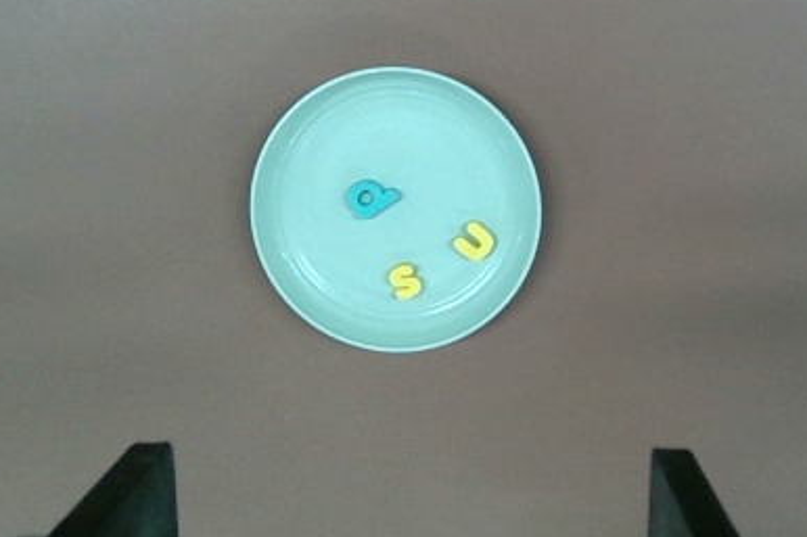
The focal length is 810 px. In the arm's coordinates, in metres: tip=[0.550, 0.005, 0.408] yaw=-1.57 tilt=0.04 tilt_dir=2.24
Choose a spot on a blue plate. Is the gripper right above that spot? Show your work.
Blue plate: at (396, 201)
Spot straight below the gripper: (469, 177)
Gap right in the picture ~ -0.052 m
Gap up in the picture ~ -0.017 m
Picture right, in the arm's axes = (cos(yaw), sin(yaw)) = (cos(-1.57), sin(-1.57)) = (0.001, -1.000)
Picture up, in the arm's axes = (-sin(yaw), cos(yaw)) = (1.000, 0.001)
Move = gap right * picture right + gap up * picture up = -0.052 * (0.001, -1.000) + (-0.017) * (1.000, 0.001) = (-0.017, 0.052) m
Goal = tip + move = (0.550, 0.005) + (-0.017, 0.052) = (0.533, 0.057) m
Distance to move = sqrt((-0.017)**2 + 0.052**2) = 0.055 m
Lined up (within 0.02 m)? 0.055 >= 0.02, so no
